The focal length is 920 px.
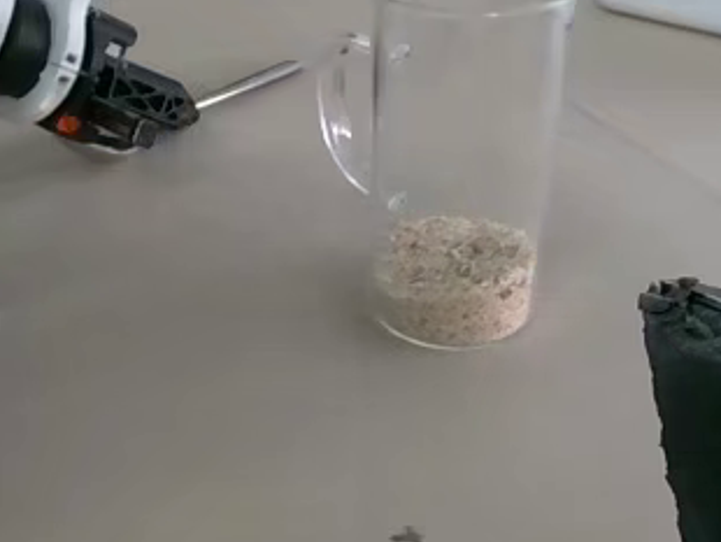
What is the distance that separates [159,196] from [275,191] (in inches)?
2.00

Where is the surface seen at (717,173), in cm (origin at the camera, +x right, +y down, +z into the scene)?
(15.2, -4.2, 41.6)

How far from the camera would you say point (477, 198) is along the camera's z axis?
301 mm

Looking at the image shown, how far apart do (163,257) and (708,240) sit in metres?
0.207

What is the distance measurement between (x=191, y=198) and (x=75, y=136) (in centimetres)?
7.0

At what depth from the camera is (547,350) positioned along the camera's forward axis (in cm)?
30.6

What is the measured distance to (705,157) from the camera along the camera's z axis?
43.0cm

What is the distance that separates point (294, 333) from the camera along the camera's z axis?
31.6 cm

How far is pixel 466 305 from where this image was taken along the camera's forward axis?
31.0cm

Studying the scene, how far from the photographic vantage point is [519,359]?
301 millimetres

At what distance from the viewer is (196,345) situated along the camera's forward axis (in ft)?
1.015

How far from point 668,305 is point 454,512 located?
16.4 centimetres

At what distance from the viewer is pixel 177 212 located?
1.238 ft

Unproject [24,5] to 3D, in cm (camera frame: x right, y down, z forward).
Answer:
(-13.5, -10.8, 35.4)

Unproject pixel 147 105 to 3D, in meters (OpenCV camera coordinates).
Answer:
(-0.098, -0.077, 0.413)

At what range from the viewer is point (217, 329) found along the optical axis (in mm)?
317
